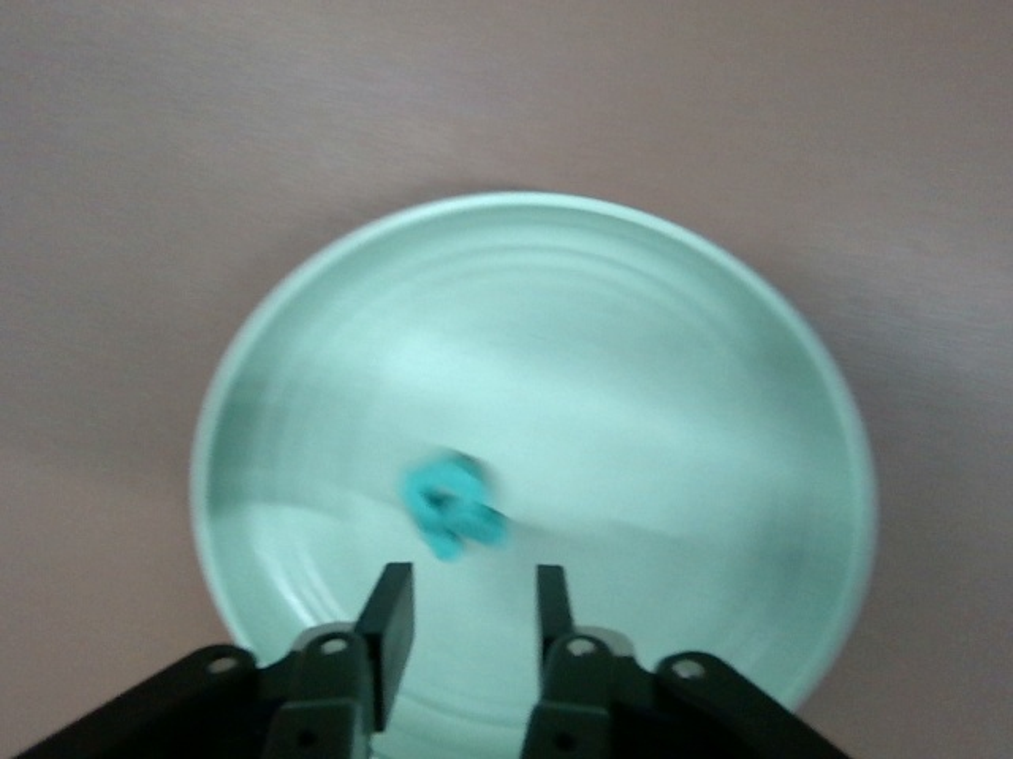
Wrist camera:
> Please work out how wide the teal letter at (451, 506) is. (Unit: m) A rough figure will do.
Around 0.03 meters, I'd say.
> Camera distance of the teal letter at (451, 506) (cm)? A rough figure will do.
Its depth is about 20 centimeters.
